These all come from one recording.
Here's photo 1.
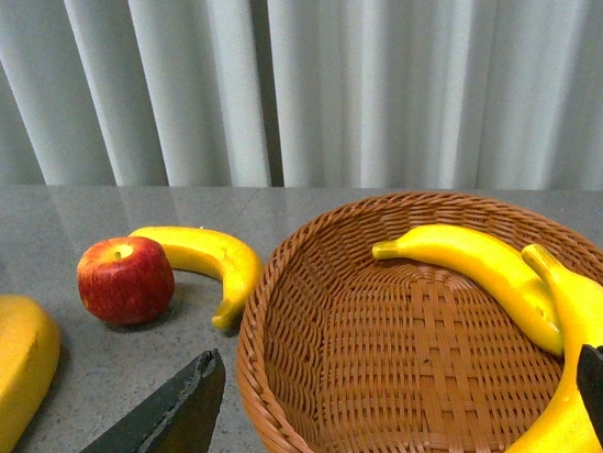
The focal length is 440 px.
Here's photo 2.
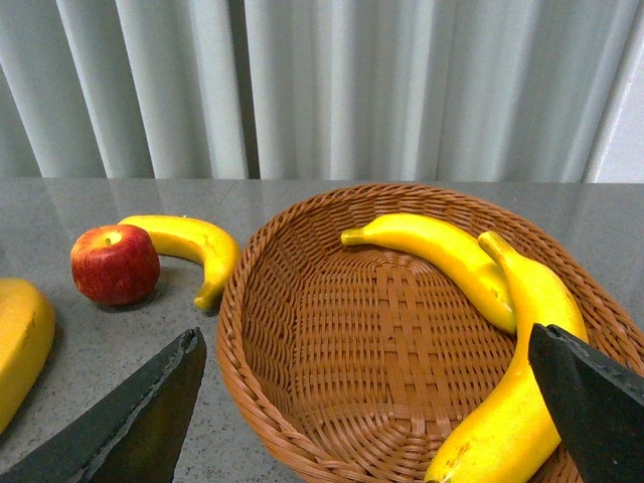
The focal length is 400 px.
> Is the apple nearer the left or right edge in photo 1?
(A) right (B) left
(B) left
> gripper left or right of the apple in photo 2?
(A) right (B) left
(A) right
